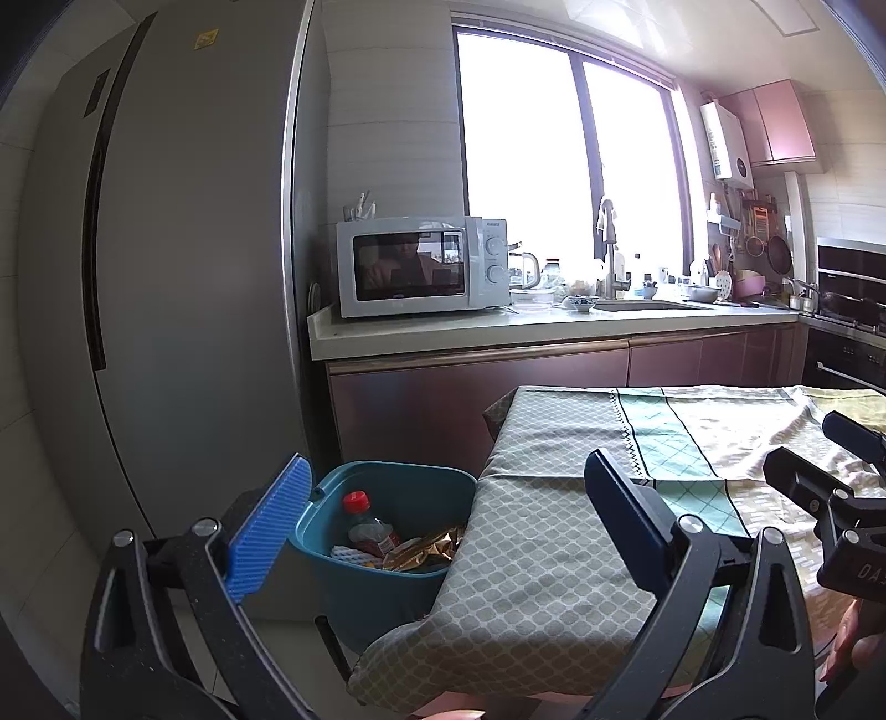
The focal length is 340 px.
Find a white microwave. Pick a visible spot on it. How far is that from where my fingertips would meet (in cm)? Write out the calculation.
Where the fingertips would meet: at (445, 446), depth ~ 13.1 cm
White microwave: at (398, 266), depth ~ 82.6 cm
Ahead = object depth - fingertip depth = 82.6 - 13.1 = 69.5 cm
Right of the fingertips ~ -12.0 cm
Down from the fingertips ~ -26.3 cm
Distance = sqrt(ahead**2 + right**2 + down**2) = sqrt(69.5**2 + (-12.0)**2 + (-26.3)**2) = 75.3 cm
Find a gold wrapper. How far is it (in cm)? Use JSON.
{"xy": [438, 546], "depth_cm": 34.4}
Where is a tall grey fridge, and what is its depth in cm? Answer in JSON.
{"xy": [173, 243], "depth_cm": 43.8}
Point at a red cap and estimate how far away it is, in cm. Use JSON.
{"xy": [355, 503], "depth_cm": 38.6}
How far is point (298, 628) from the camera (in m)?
0.652
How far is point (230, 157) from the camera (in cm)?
43.0
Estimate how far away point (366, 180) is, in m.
1.073
